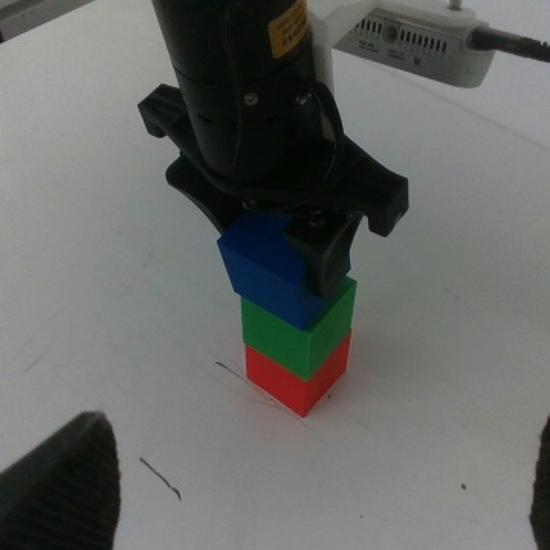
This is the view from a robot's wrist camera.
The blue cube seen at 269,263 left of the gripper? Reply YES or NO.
YES.
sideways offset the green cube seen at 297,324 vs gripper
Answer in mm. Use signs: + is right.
-4
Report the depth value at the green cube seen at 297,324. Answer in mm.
371
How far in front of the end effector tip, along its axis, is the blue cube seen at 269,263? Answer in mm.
220
